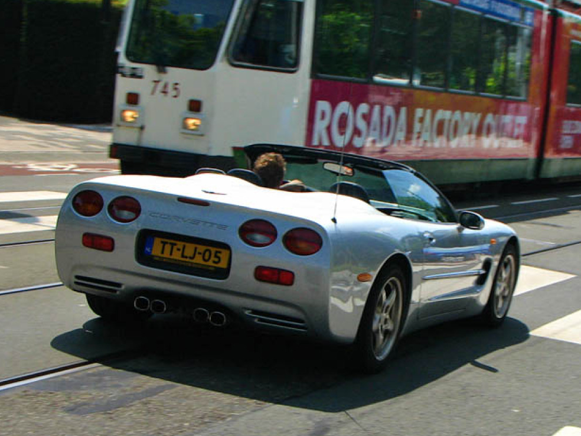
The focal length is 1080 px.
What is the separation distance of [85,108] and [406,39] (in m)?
13.3

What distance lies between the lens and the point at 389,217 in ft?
19.8

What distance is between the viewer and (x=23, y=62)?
25.5 metres

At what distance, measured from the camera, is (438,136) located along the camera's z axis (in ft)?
52.5

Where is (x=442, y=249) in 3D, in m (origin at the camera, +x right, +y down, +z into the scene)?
(0.93, 0.19, 6.56)

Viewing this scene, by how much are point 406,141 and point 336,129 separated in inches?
77.5

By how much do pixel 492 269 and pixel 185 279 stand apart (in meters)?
2.76

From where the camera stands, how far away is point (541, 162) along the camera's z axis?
20.5 m

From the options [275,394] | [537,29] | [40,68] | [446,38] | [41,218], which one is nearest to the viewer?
[275,394]

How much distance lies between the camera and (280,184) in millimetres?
6538

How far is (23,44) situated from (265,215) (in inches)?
836

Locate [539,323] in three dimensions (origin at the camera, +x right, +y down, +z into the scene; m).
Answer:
(1.89, 0.80, 8.14)

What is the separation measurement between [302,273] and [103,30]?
21.6m

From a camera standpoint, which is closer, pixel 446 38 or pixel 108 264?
pixel 108 264

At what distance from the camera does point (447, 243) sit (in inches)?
262

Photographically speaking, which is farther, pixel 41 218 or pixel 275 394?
pixel 41 218

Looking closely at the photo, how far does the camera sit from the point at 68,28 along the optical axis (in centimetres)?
2543

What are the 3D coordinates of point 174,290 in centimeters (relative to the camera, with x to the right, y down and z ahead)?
(-60, 38, 562)

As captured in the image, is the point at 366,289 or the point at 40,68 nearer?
the point at 366,289

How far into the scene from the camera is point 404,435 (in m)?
4.84

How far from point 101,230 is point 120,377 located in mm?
847

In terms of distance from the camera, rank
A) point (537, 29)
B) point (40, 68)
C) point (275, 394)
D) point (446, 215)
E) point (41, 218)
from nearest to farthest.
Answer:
point (275, 394) < point (446, 215) < point (41, 218) < point (537, 29) < point (40, 68)

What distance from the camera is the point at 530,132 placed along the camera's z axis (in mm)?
19698
